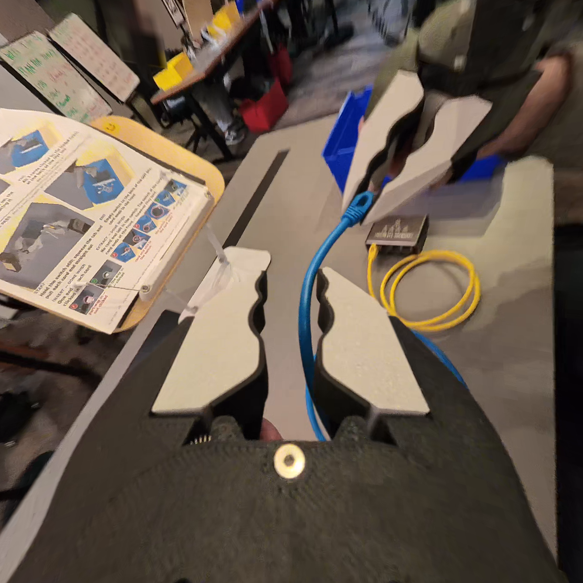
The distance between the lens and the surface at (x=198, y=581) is 0.04 m.
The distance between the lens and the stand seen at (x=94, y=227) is 0.37 m.
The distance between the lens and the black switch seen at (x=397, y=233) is 0.39 m.
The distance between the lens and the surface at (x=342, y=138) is 0.52 m.
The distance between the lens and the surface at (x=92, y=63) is 1.21 m.
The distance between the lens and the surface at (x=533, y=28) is 0.15 m.
